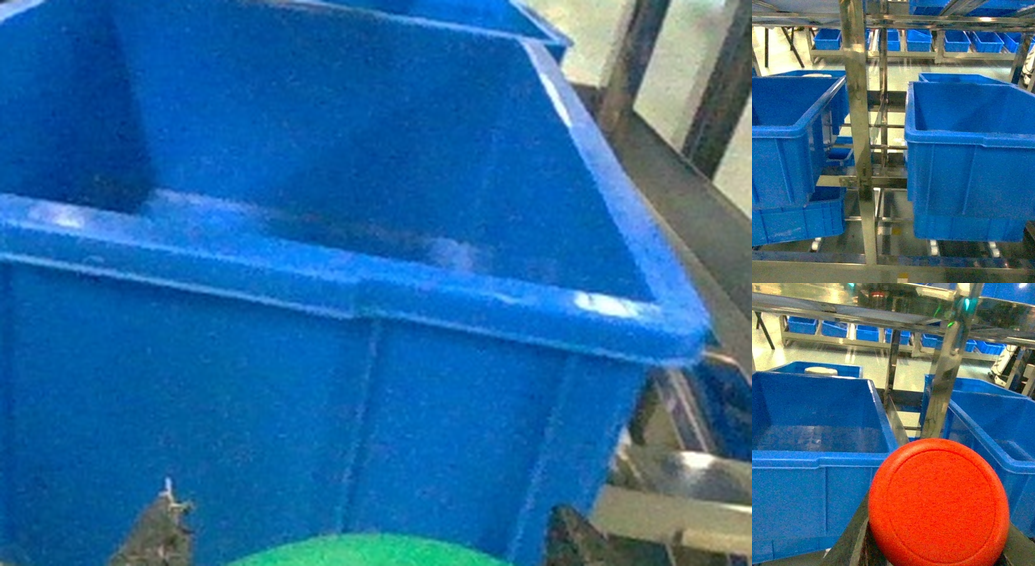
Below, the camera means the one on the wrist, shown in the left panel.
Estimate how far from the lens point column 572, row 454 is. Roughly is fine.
Looks like 14 in.

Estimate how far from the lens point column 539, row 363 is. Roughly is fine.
Looks like 14 in.

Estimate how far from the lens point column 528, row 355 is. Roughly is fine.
Looks like 13 in.

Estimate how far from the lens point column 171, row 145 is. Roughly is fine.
Looks like 31 in.

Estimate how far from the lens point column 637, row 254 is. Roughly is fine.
Looks like 15 in.

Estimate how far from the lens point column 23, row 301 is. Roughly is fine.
Looks like 13 in.

